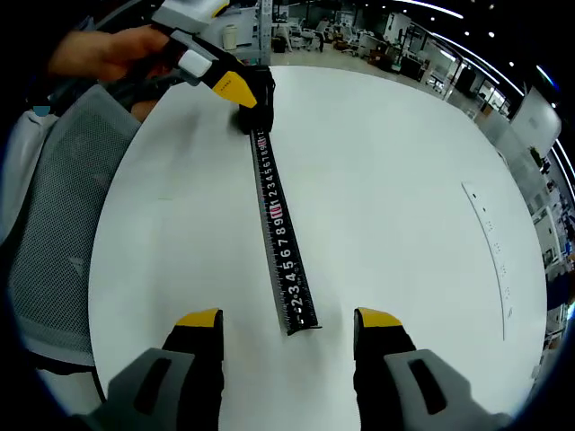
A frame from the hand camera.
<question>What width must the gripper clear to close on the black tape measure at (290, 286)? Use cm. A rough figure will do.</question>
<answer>3 cm</answer>
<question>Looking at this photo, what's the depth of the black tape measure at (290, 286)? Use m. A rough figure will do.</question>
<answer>0.14 m</answer>
